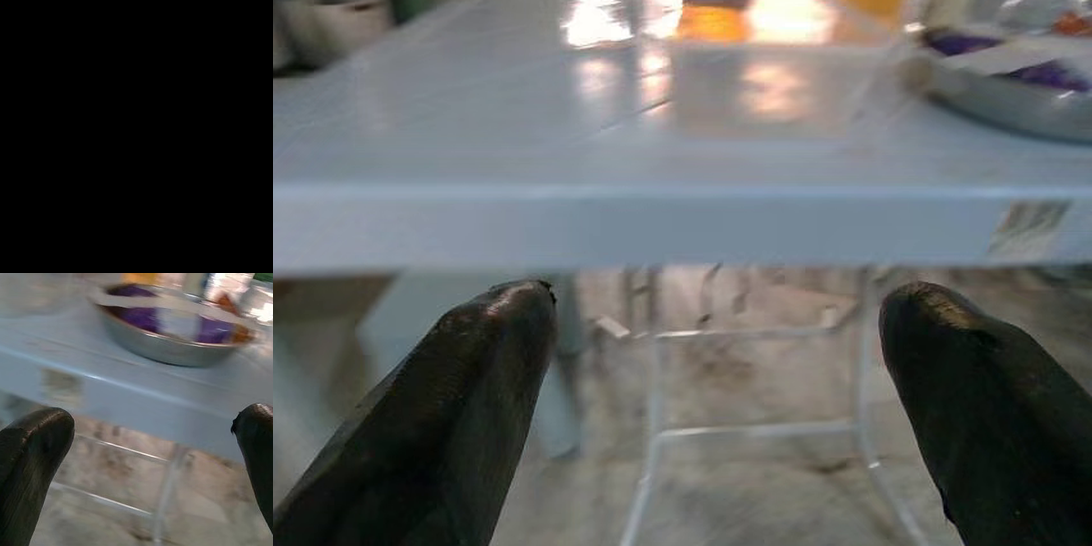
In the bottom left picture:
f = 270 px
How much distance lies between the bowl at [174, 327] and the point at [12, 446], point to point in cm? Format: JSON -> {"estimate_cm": 20.2}
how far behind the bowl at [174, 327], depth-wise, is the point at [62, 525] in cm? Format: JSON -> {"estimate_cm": 64.4}
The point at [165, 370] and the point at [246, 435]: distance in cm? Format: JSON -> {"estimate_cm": 13.2}
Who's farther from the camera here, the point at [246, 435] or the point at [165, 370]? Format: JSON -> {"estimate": "point at [165, 370]"}
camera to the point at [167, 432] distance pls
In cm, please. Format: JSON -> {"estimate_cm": 19.9}
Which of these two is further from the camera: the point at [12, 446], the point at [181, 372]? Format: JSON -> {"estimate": "point at [181, 372]"}
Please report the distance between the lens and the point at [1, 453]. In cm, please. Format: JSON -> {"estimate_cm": 6.4}
